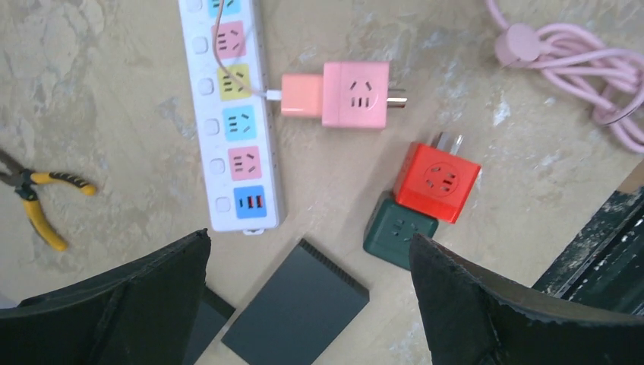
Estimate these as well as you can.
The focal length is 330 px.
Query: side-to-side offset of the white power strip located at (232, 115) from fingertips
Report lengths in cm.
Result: 9 cm to the left.
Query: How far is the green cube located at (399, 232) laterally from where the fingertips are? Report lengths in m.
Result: 0.08 m to the right.
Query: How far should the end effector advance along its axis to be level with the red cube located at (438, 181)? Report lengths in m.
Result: 0.12 m.
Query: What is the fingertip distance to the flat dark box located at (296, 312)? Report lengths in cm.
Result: 25 cm.
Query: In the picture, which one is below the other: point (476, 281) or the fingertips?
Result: Point (476, 281).
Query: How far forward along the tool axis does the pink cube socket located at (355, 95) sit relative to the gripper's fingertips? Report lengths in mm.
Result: 174 mm.
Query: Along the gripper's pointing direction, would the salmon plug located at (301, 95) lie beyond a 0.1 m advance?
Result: Yes.
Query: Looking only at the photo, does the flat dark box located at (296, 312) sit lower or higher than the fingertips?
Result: Lower.
